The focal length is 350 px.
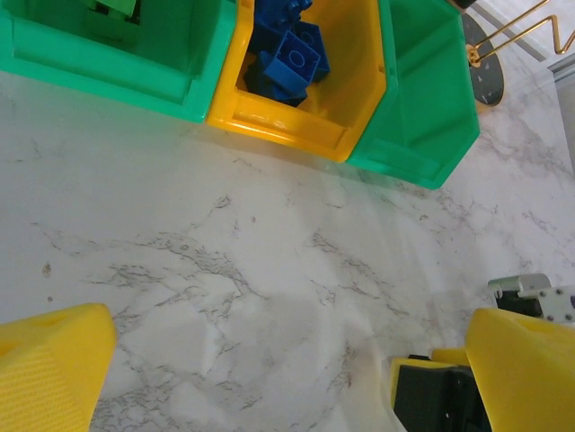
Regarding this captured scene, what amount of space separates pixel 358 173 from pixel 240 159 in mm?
125

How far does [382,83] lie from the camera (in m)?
0.264

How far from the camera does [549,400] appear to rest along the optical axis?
67 millimetres

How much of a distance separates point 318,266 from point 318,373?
0.081 metres

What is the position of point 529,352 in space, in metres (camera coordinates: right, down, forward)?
(0.050, 0.028, 0.072)

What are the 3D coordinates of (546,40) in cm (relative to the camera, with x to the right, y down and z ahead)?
(49.4, -32.9, 66.1)

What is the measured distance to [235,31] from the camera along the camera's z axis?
0.207 metres

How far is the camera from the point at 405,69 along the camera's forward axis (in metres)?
0.398

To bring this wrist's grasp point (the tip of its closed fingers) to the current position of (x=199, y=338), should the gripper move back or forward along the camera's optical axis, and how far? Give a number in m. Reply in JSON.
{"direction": "forward", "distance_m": 0.134}

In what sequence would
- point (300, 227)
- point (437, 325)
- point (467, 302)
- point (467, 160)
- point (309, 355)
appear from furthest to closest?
point (467, 160) > point (467, 302) > point (437, 325) > point (300, 227) > point (309, 355)

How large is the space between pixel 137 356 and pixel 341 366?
0.156 metres

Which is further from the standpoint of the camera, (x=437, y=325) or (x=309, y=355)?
(x=437, y=325)

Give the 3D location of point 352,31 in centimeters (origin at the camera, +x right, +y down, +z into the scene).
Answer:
(5.6, -15.5, 29.7)

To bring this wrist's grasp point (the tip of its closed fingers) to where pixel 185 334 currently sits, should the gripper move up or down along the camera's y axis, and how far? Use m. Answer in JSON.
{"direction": "down", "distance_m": 0.047}

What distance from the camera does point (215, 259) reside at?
0.811 ft

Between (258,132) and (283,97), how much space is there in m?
0.039

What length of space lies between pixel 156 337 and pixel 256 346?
0.069 meters

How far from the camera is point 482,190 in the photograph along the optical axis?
1.480ft

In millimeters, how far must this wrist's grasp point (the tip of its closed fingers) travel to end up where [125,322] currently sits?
154

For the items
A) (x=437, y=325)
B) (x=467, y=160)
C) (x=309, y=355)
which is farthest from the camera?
(x=467, y=160)

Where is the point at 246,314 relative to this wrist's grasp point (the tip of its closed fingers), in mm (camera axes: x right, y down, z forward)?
(-29, 41, 154)

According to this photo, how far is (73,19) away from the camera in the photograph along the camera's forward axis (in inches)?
9.11

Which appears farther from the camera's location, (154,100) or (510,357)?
(154,100)

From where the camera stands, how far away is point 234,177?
27.0 cm

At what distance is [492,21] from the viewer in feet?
1.994

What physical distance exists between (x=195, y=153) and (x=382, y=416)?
259 mm

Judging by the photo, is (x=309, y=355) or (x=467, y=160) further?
(x=467, y=160)
